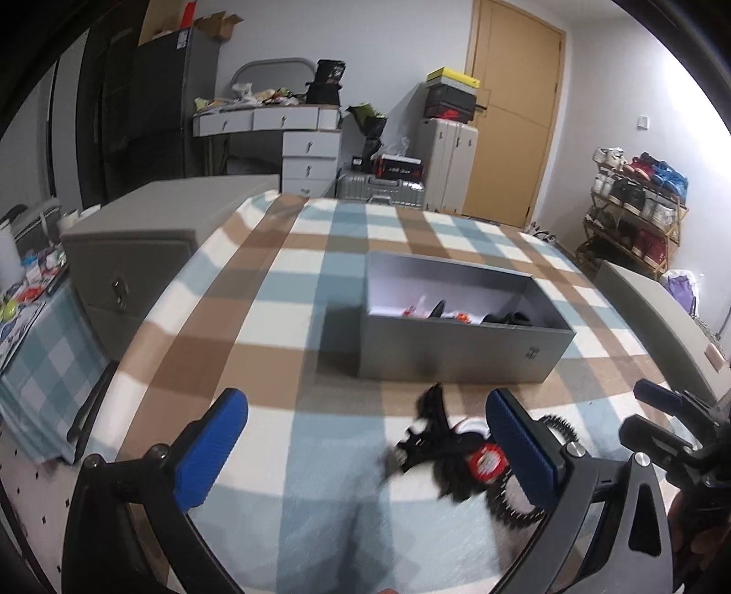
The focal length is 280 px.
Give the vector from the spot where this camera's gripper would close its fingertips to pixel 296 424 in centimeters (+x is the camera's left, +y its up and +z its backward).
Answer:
(4.7, -4.1, -4.5)

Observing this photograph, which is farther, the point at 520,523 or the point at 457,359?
the point at 457,359

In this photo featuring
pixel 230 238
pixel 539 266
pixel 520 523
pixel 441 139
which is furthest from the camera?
pixel 441 139

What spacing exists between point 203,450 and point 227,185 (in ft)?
1.888

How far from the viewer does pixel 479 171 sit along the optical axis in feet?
6.405

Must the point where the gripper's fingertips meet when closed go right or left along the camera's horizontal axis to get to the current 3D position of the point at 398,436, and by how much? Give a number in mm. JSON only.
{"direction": "right", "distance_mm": 22}

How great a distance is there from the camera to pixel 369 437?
0.175 metres

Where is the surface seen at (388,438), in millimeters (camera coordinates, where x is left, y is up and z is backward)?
(-15, -85, -176)

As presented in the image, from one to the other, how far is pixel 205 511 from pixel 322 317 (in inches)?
7.81

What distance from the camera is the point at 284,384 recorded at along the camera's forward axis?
20.1 centimetres

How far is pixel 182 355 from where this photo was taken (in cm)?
20.4

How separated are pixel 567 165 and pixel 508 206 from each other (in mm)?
698

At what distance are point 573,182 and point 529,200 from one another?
49.4cm

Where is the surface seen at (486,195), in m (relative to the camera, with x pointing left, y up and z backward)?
(-1.013, 0.984, -2.080)

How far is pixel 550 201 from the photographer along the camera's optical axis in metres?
1.953

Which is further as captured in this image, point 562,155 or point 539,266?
point 562,155

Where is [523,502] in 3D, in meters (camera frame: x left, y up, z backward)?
(-0.107, -0.129, -0.137)

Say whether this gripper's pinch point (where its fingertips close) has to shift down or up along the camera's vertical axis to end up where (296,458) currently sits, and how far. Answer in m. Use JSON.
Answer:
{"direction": "down", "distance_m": 0.057}

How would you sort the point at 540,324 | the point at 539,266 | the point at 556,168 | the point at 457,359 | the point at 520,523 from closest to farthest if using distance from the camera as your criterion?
the point at 520,523, the point at 457,359, the point at 540,324, the point at 539,266, the point at 556,168

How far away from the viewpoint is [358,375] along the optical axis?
21.3cm

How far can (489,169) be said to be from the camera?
1.941 m

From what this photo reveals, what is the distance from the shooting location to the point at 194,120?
1220mm

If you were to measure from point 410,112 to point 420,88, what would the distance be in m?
0.220

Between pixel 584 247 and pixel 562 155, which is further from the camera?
pixel 562 155

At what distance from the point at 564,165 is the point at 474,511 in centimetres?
262.1

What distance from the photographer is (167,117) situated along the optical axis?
1122mm

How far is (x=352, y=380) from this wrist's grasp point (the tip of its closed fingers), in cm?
8.5
